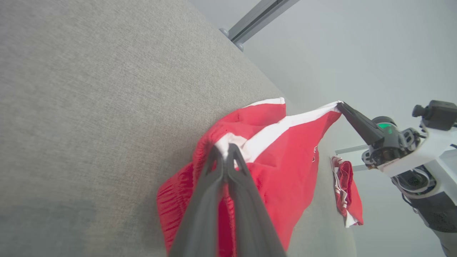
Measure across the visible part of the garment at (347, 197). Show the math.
True size ~ 18.3 cm
Endpoints: (340, 158), (353, 224)
Size in the image = sqrt((353 - 340)**2 + (224 - 158)**2) = 67 px
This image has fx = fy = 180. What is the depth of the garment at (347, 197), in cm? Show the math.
Depth = focal length * true size / size in the image = 180 * 18.3 / 67 = 49.2 cm
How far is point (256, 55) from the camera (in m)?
0.64
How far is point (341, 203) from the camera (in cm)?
42.8
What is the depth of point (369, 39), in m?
0.53
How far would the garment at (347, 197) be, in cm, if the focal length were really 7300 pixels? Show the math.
Depth = focal length * true size / size in the image = 7300 * 18.3 / 67 = 1993.9 cm
